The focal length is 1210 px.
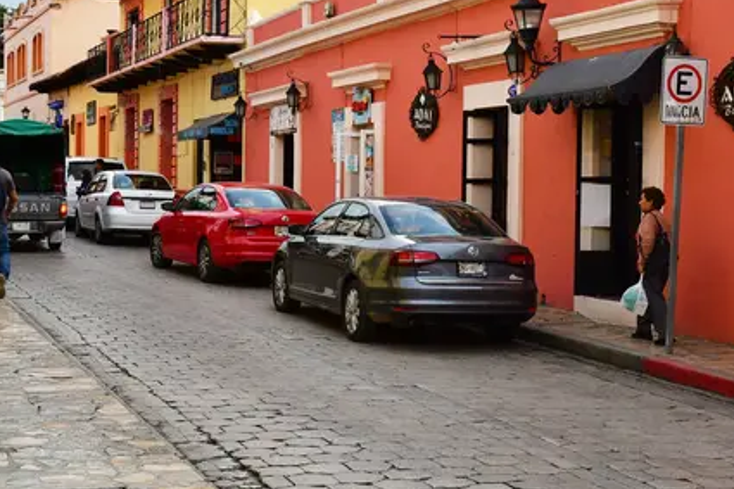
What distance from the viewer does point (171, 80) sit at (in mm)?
33930

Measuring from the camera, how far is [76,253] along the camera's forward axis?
76.2 ft

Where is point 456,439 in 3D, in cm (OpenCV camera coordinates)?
(57, 124, 777)

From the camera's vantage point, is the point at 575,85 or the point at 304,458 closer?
the point at 304,458

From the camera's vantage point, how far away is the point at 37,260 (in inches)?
839

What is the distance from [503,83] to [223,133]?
12862 millimetres

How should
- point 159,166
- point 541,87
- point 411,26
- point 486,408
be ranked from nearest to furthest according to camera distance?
point 486,408
point 541,87
point 411,26
point 159,166

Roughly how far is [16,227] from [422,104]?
8862 mm

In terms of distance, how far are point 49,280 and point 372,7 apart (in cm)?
690

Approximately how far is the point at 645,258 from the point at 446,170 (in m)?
6.55

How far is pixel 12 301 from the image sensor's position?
590 inches

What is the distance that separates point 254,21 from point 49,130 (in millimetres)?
5184

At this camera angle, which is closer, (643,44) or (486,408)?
(486,408)

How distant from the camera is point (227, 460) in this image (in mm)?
7111

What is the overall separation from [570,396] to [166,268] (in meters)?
11.9

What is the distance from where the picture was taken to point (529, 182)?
15.6 m

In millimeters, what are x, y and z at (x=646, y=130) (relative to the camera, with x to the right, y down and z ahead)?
(3025, -1235, 13163)

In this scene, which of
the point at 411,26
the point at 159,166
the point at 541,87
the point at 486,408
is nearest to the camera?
the point at 486,408

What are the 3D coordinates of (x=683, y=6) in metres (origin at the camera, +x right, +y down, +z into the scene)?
(3.28, -2.48, 12.61)

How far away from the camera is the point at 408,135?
19135 millimetres

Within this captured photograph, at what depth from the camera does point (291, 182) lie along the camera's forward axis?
82.6 ft

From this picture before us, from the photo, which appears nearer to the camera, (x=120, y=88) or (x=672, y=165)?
(x=672, y=165)

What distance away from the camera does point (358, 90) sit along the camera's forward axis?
20785 millimetres
